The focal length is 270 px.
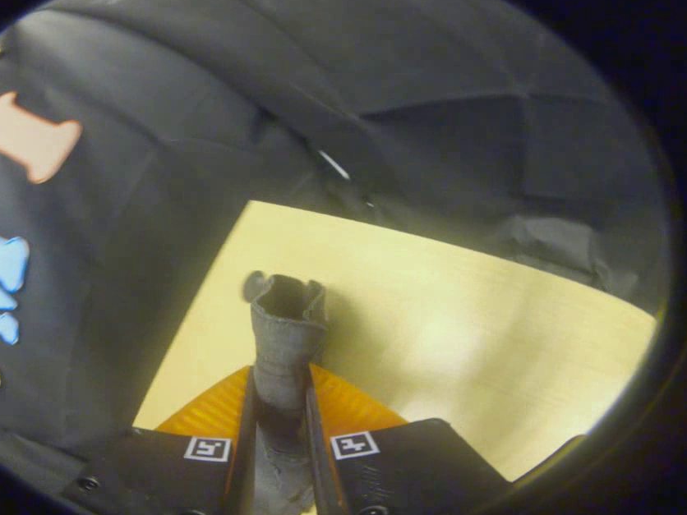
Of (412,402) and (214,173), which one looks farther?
(214,173)

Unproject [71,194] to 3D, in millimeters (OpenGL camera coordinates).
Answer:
(-546, 158, -309)

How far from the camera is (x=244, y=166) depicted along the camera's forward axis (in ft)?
1.948

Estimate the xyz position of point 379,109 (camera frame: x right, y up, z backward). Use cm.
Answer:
(8.3, 30.0, -41.0)

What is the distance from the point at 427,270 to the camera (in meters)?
0.252

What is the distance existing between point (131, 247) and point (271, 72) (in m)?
0.525

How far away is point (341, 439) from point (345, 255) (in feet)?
0.836

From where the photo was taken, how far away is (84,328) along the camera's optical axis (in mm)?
375

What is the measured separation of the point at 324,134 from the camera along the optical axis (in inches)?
20.86

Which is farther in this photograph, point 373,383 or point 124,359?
point 124,359

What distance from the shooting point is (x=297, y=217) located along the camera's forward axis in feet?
1.288

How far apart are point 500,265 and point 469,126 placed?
317 millimetres

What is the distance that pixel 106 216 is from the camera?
384mm

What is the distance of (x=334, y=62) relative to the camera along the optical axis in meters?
0.323

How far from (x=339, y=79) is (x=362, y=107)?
0.246 feet

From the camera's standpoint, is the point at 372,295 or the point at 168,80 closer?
the point at 372,295

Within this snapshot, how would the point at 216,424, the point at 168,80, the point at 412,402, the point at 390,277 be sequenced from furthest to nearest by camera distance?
the point at 168,80 > the point at 390,277 > the point at 412,402 > the point at 216,424

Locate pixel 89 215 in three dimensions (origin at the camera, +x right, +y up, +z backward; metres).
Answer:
(-0.519, 0.105, -0.354)

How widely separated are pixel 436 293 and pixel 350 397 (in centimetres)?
16.0

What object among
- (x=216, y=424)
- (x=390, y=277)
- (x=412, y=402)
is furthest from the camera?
(x=390, y=277)

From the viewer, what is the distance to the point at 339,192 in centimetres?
84.0

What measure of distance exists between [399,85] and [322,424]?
467mm

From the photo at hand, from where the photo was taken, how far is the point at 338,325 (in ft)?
0.900
